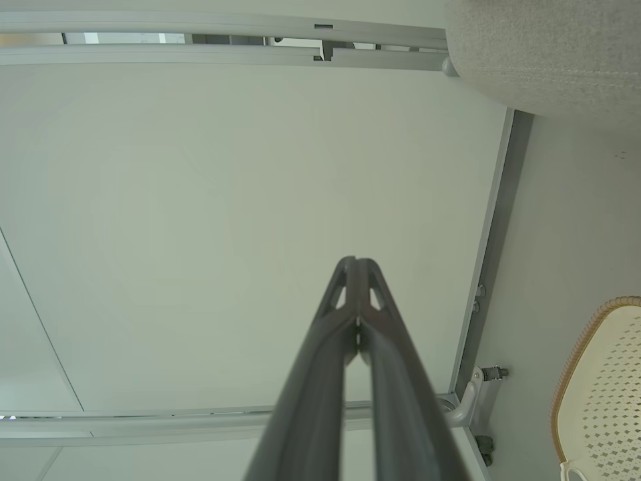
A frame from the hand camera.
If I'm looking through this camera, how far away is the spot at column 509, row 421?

Approx. 82.2cm

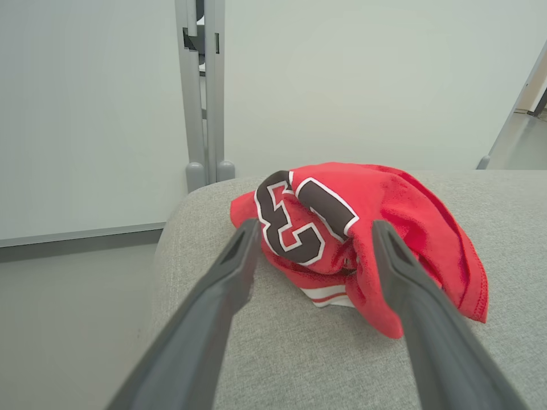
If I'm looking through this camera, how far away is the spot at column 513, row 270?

Approx. 25.0cm

